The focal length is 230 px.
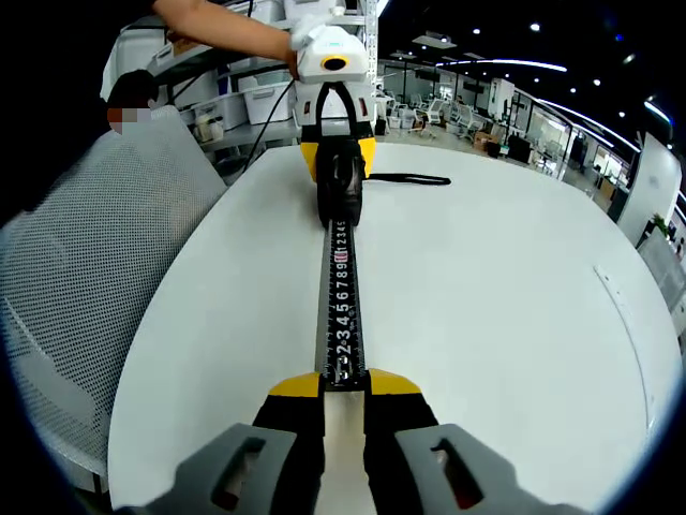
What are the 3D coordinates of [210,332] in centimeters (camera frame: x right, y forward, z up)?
(-10.4, 14.6, -5.1)

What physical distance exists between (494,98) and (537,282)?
21.774ft

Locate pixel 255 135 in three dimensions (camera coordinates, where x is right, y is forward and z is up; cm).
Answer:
(-42.1, 86.8, 60.0)

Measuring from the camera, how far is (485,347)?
138mm

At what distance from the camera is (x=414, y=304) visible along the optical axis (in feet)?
0.55

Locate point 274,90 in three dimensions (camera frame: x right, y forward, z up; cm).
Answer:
(-38.4, 90.5, 93.4)

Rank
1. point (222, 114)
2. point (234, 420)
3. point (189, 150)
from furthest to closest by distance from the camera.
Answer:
point (222, 114) → point (189, 150) → point (234, 420)

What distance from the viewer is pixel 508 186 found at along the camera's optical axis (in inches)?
14.37

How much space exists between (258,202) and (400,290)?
0.22 m

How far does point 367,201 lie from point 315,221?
0.08 meters

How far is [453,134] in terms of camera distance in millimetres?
4210

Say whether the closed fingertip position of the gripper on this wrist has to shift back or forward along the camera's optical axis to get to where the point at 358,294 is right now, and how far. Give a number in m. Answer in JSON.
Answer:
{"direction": "forward", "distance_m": 0.034}

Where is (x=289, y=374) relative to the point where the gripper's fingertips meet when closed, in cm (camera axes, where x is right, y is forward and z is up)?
(-4.0, 0.3, -0.8)

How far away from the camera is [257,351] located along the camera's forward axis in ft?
0.46

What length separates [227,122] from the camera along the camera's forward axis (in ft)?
3.26

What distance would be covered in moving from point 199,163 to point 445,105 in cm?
582.8

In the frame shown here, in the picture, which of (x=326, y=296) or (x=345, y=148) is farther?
(x=345, y=148)

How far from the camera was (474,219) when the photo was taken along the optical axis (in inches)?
10.19

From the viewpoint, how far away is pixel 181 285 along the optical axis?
0.18m

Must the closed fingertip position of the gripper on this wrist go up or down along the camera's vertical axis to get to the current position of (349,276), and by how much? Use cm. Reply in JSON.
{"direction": "up", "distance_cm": 5.3}

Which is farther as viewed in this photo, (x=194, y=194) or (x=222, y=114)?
(x=222, y=114)

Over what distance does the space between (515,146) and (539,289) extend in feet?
17.86

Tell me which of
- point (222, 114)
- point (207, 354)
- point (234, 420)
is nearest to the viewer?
point (234, 420)

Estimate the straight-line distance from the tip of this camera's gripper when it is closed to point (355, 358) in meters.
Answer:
0.01

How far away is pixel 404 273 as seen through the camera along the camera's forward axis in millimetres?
191

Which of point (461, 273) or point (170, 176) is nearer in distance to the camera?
point (461, 273)

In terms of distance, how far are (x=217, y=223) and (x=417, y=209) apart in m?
0.25
